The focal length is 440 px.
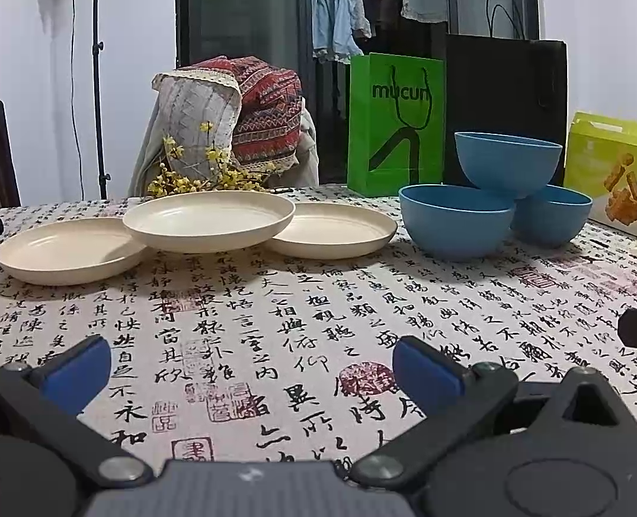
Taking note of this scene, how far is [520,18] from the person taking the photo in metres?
2.498

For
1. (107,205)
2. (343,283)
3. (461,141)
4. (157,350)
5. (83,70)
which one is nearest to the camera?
(157,350)

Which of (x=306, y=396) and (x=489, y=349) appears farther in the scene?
(x=489, y=349)

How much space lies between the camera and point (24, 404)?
6.8cm

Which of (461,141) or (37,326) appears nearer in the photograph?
(37,326)

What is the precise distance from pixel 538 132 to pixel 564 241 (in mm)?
321

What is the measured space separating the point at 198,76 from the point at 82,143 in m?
0.840

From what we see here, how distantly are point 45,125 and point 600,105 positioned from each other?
3.473 m

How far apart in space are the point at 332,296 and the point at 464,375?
12.82 inches

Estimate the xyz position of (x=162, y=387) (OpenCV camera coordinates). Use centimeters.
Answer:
(-10.3, 8.9, 27.8)

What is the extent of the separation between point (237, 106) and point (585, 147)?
897 mm

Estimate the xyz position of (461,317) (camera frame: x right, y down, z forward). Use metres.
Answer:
(0.133, 0.055, 0.394)

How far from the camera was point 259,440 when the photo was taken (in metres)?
0.240

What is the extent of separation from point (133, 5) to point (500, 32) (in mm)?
2279

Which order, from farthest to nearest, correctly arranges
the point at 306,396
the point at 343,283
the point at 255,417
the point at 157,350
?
the point at 343,283 → the point at 157,350 → the point at 306,396 → the point at 255,417

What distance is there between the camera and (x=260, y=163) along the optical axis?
4.262 ft

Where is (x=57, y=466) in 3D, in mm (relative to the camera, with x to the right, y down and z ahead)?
(-37, 32, 53)

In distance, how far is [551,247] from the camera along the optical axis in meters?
0.583

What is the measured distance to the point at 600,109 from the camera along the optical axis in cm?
263.5

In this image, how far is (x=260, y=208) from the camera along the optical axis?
0.568 m

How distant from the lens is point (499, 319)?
38.6cm

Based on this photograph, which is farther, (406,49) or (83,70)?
(406,49)

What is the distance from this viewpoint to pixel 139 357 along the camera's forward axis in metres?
0.308
